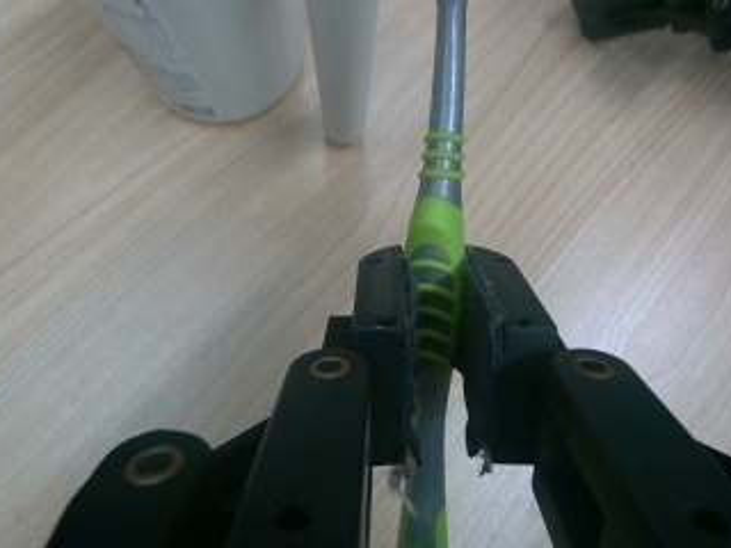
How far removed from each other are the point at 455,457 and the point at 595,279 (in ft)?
0.31

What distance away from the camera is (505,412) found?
80mm

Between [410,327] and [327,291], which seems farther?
[327,291]

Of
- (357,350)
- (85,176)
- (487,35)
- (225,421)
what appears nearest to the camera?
(357,350)

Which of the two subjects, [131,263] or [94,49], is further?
[94,49]

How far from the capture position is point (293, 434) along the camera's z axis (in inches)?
2.37

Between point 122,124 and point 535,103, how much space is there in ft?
0.62

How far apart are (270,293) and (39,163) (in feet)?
0.38

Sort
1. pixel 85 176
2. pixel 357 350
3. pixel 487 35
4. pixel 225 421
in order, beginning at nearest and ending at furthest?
pixel 357 350
pixel 225 421
pixel 85 176
pixel 487 35

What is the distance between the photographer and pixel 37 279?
8.09 inches

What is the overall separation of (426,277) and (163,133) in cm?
17.1

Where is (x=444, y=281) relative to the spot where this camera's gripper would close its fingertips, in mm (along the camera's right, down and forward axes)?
(1, -6, -15)

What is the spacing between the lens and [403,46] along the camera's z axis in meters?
0.23

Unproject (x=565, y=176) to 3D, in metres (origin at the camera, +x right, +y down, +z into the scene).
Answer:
(0.091, -0.044, 0.221)

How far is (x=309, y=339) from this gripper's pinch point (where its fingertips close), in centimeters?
9.7

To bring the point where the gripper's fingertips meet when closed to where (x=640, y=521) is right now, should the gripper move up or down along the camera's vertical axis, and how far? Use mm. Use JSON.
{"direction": "down", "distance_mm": 17}

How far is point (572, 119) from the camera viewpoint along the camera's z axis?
0.23 meters

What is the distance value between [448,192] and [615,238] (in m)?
0.15

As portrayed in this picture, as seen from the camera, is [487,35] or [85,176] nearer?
[85,176]

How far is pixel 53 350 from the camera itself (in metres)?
0.20

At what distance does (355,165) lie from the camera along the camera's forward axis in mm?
220

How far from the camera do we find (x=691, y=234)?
0.704 feet

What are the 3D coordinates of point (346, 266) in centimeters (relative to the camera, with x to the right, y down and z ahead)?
(-0.8, -0.3, 20.9)

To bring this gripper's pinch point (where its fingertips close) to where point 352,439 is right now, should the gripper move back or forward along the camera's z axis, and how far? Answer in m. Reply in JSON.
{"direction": "back", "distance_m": 0.054}

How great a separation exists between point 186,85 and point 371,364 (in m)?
0.16

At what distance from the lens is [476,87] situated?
23.1 centimetres

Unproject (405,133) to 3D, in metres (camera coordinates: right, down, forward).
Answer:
(0.018, -0.064, 0.224)
